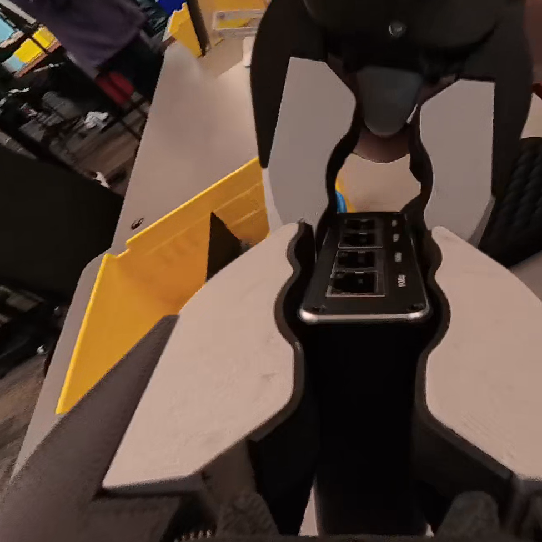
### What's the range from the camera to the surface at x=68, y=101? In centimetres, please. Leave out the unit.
478.5

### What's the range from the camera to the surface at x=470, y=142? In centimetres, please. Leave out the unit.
14.2

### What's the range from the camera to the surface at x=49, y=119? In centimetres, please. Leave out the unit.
490.1

